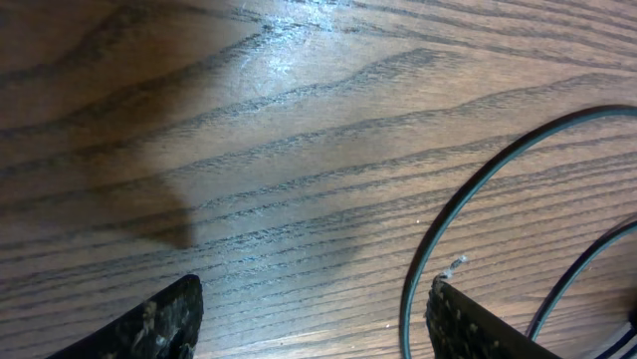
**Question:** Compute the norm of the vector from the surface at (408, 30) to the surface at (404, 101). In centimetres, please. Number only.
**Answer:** 2.2

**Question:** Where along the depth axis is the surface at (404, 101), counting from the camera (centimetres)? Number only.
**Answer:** 10.8

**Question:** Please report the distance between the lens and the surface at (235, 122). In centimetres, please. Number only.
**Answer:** 9.5

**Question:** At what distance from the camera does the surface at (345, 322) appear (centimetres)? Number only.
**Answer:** 14.6

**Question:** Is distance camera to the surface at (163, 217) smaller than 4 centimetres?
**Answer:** no

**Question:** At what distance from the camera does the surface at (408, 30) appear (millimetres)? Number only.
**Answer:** 99

